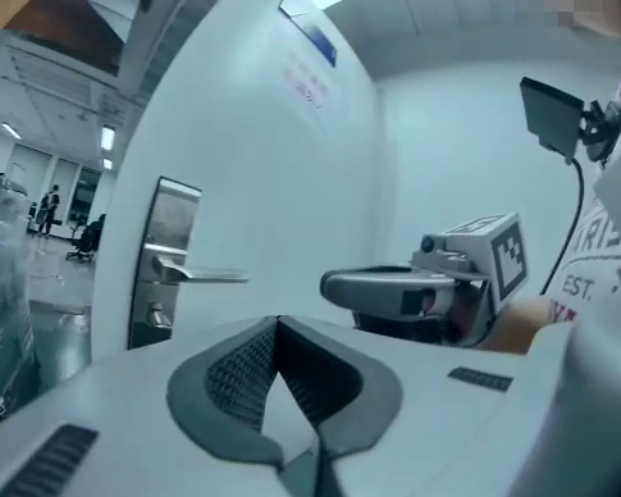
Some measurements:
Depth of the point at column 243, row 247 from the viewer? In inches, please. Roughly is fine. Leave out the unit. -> 14
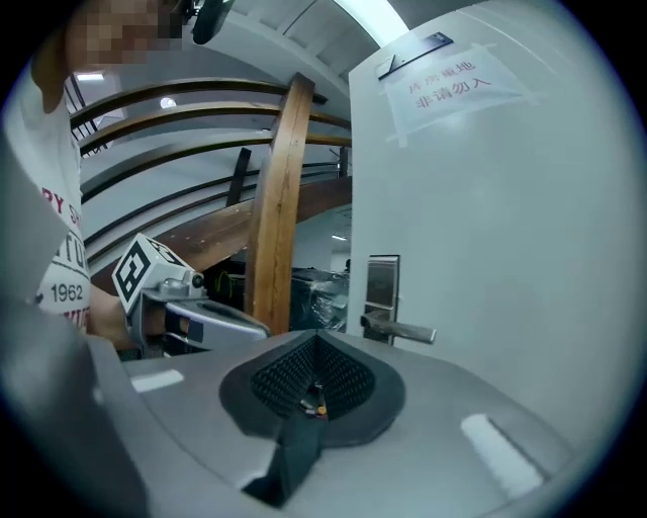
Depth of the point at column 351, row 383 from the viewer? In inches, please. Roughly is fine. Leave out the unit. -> 3
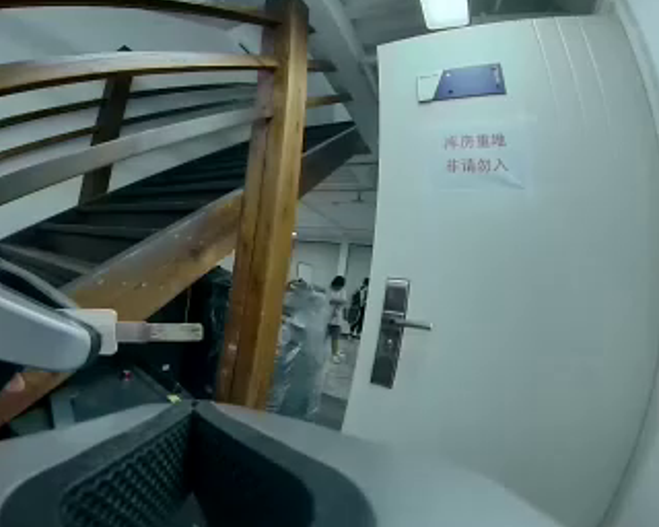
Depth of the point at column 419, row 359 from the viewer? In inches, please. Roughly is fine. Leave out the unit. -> 40
